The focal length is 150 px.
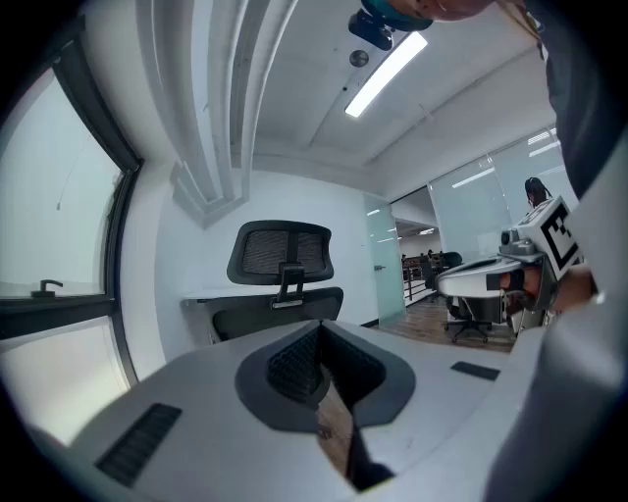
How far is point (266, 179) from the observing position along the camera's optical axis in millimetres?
1968

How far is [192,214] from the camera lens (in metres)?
1.221

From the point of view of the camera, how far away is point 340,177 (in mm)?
2604

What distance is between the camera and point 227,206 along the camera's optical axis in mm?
1673

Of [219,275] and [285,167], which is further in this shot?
[285,167]

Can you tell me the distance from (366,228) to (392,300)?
142.5cm

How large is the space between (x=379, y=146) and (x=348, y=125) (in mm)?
839

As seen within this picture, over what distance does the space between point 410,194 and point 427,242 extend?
1.656 metres

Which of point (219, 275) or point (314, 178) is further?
point (314, 178)

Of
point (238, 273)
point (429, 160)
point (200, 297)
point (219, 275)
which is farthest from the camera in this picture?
point (429, 160)

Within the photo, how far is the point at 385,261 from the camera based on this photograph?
2622mm

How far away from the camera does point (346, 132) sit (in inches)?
83.43

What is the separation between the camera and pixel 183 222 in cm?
104.2

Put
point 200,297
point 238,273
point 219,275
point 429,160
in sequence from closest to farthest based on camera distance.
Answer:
point 238,273
point 200,297
point 219,275
point 429,160

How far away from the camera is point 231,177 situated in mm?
1311

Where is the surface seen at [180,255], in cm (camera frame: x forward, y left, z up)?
(96.4, 110.9, -4.5)

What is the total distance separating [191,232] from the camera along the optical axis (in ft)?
3.949

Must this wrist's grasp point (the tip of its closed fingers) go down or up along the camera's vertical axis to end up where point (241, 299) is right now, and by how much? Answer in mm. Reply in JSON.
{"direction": "down", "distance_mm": 93}

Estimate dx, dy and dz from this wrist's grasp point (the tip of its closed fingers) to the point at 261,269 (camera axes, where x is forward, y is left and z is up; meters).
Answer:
(0.283, 0.157, 0.000)

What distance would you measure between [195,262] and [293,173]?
6.117 ft

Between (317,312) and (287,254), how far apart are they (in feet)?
0.869

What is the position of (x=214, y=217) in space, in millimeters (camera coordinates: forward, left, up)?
(1582, 1233, 401)

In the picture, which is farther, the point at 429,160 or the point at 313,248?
the point at 429,160

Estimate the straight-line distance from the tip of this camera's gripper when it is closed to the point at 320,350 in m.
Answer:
0.025

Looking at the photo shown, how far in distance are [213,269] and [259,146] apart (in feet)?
6.537

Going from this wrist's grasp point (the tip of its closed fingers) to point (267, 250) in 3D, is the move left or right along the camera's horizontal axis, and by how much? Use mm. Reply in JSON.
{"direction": "left", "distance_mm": 140}

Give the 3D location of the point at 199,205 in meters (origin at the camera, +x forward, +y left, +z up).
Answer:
(1.394, 1.314, 0.507)
